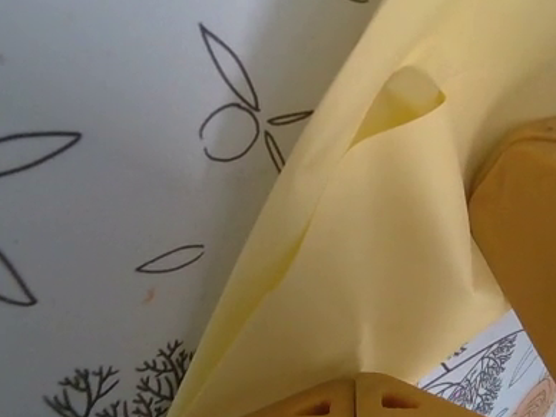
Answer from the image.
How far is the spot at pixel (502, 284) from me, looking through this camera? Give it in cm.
8.1 centimetres
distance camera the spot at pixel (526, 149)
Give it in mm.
77 millimetres
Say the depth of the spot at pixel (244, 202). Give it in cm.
6.5 centimetres
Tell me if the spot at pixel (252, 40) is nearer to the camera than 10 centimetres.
yep
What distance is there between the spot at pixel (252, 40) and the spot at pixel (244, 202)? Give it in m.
0.018 metres
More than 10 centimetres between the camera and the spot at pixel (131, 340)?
nope
